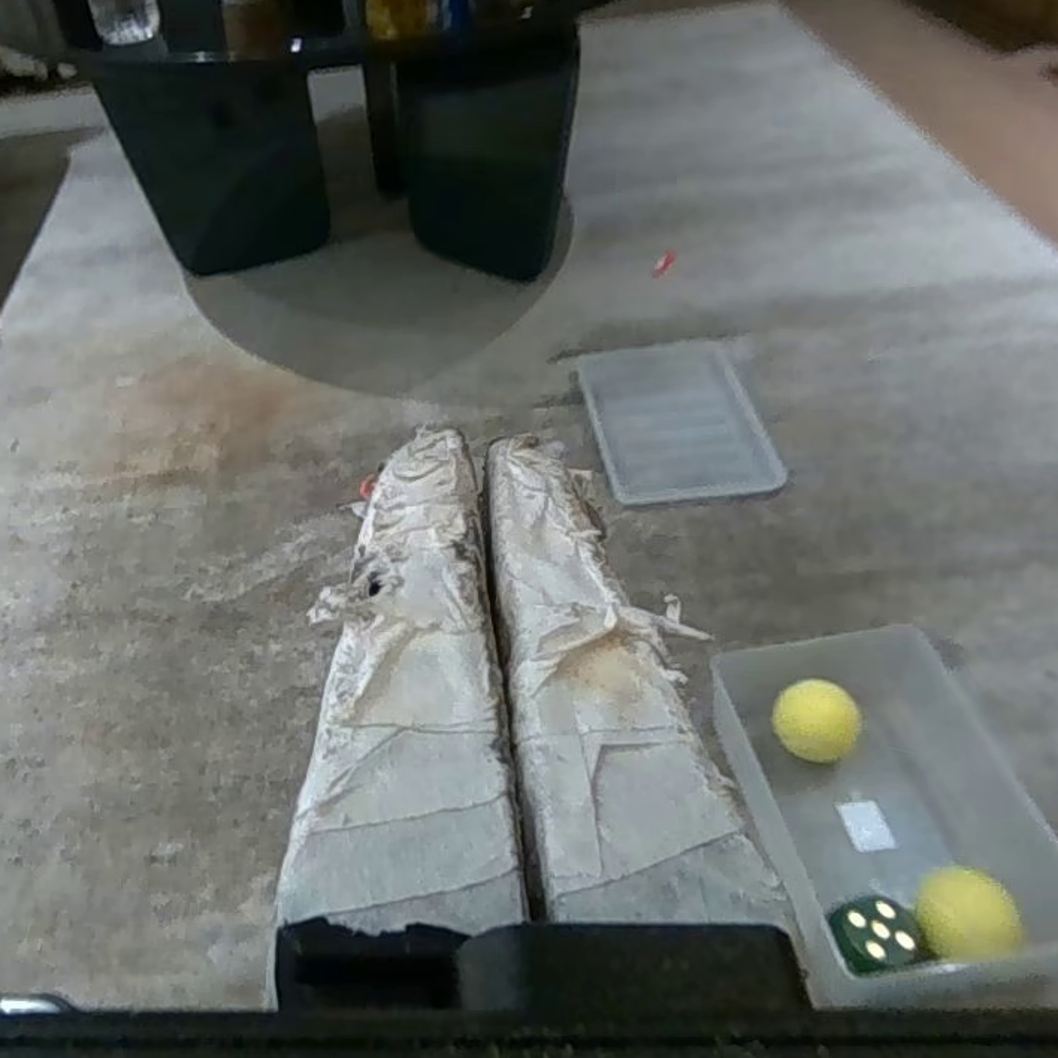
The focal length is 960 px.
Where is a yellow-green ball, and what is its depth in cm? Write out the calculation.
Location: (818, 716)
Edges: (804, 758), (829, 681)
Size in pixels = sqrt((829 - 804)^2 + (758 - 681)^2) = 81 px
True size ≈ 6.7 cm
Distance from the camera = focal length * true size / size in pixels = 960 * 6.7 / 81 = 79.4 cm
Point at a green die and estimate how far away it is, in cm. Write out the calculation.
Location: (871, 925)
Edges: (839, 950), (914, 920)
Size in pixels = sqrt((914 - 839)^2 + (950 - 920)^2) = 81 px
True size ≈ 5.8 cm
Distance from the camera = focal length * true size / size in pixels = 960 * 5.8 / 81 = 68.7 cm
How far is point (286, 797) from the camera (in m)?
0.847
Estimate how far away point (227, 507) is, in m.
1.125
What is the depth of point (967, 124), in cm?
165.5
